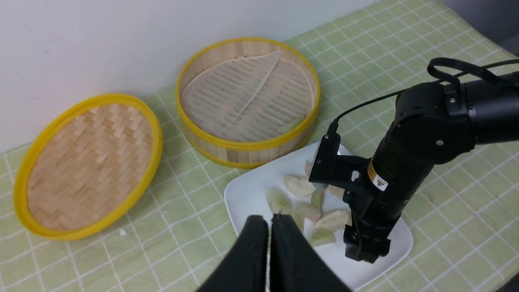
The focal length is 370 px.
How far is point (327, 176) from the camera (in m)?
0.429
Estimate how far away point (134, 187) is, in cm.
54.7
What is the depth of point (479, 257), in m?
0.551
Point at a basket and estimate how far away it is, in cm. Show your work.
Pixel: (236, 154)
Edges: (181, 122), (318, 79)
Apparent size = sqrt((318 - 181)**2 + (122 - 79)**2) = 144 px
Actual size ~ 25.5 cm
Depth = focal length * actual size / apparent size = 370 * 25.5 / 144 = 65.5 cm
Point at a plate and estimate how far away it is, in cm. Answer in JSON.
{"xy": [245, 190], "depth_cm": 59.9}
